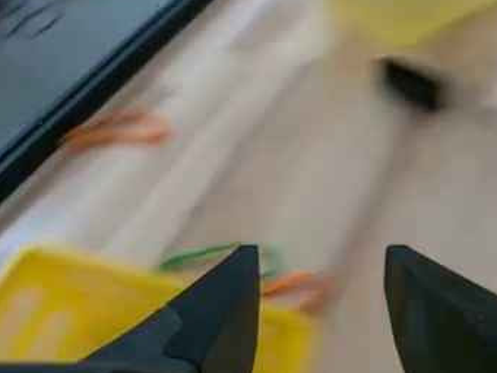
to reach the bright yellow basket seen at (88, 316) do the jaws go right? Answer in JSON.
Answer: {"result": false}
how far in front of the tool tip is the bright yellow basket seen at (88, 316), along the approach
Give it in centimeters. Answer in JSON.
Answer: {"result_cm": 11.8}
